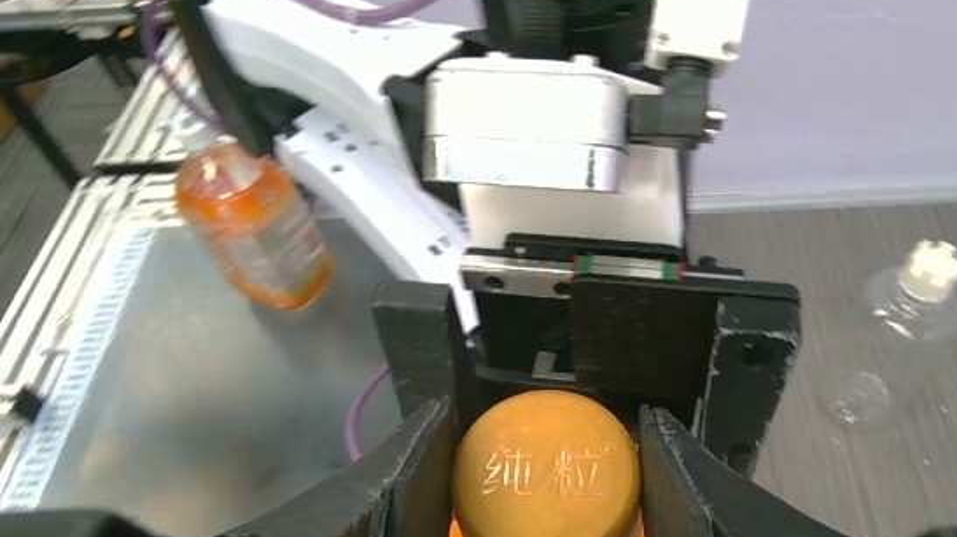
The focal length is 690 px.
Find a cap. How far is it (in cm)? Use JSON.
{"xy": [546, 480], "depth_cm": 12.9}
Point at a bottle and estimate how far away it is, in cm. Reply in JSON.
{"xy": [247, 209], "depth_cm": 56.3}
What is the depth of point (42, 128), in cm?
142.4
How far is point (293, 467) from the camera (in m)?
0.585
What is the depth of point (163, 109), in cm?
89.4
